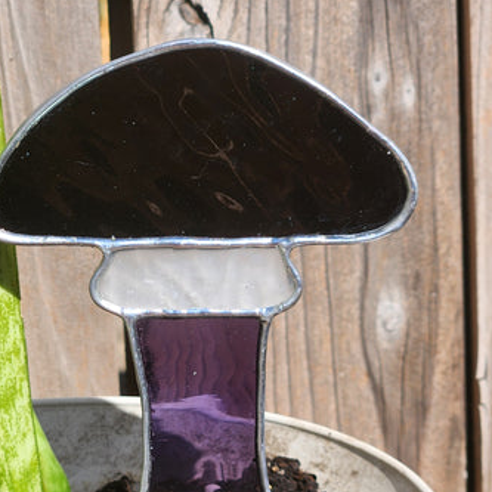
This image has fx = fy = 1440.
How much distance lies between the purple glass stem at <204, 460> and the stained glass mushroom at <198, 266>, point to point? Answer in mm. No need to be exact.
=> Roughly 55 millimeters.
depth of the purple glass stem
Answer in mm. No need to be exact.
=> Roughly 399 millimeters.
